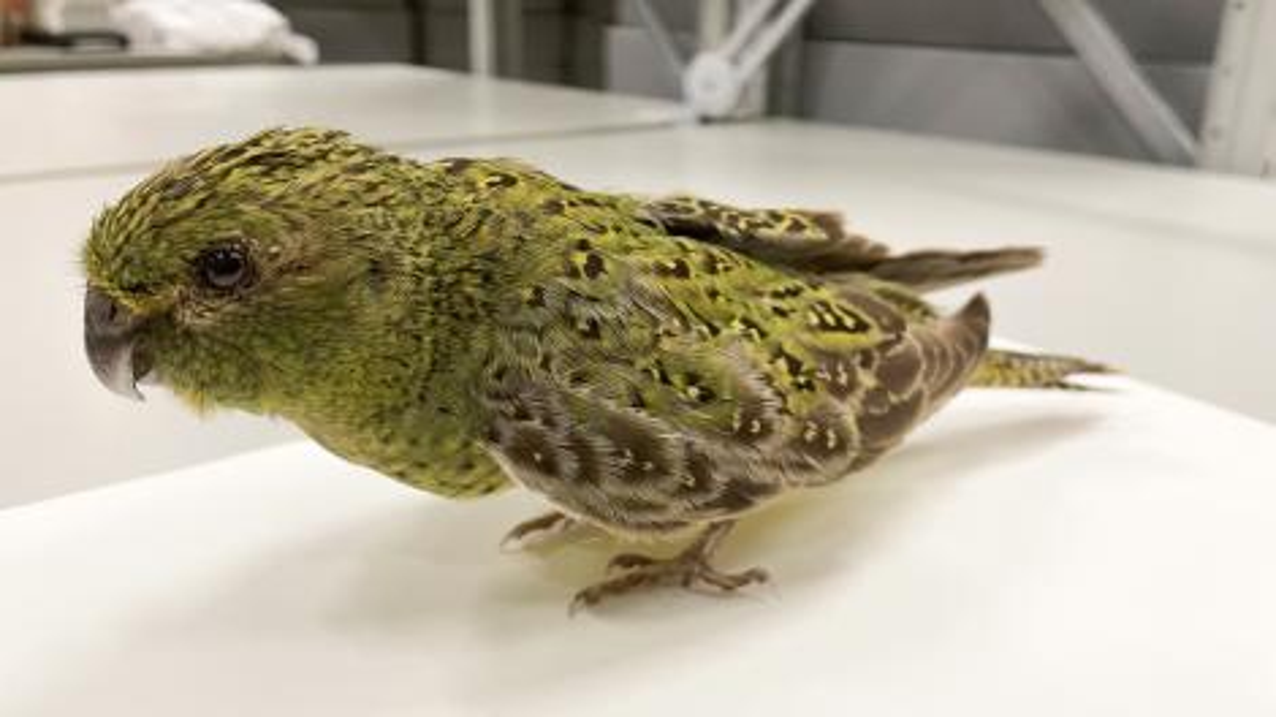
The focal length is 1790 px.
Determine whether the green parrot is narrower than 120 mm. Yes
